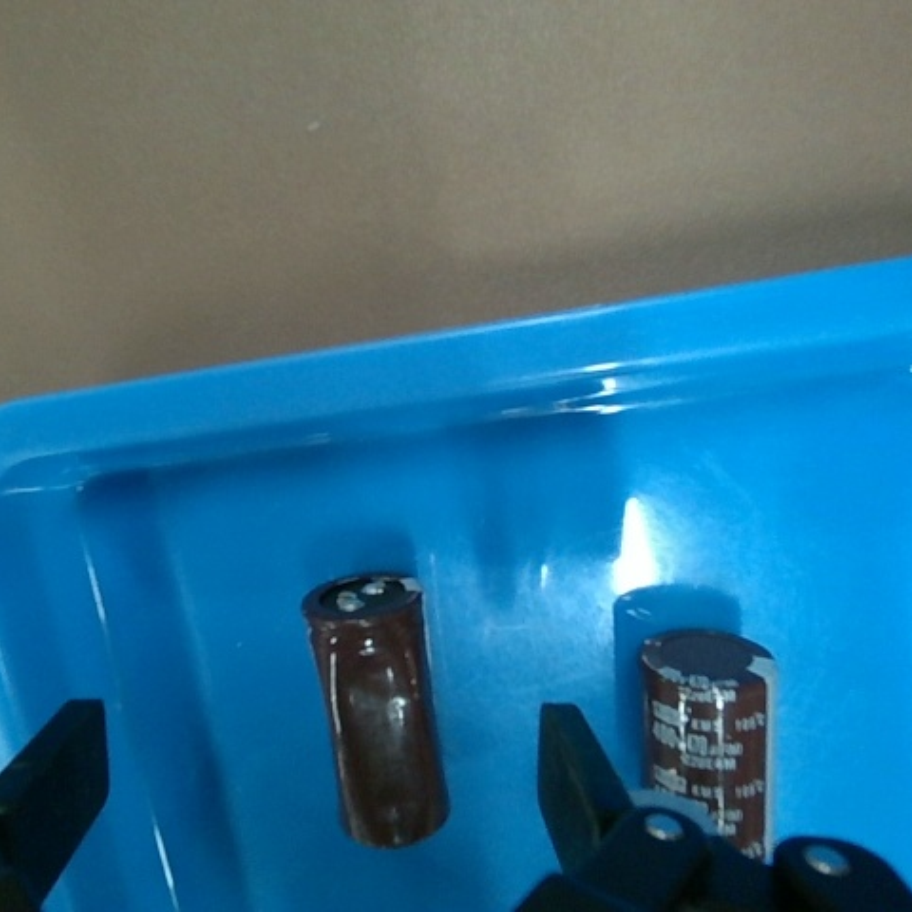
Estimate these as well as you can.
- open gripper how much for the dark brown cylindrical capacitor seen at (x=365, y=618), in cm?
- Just about 2.3 centimeters.
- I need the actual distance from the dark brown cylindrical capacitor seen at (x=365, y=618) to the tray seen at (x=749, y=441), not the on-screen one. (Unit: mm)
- Roughly 98 millimeters.
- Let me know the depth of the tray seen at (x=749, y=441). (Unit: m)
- Its depth is about 0.171 meters.
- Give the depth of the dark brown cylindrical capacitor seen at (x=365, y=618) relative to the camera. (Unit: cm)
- Estimated at 16.5 centimeters.
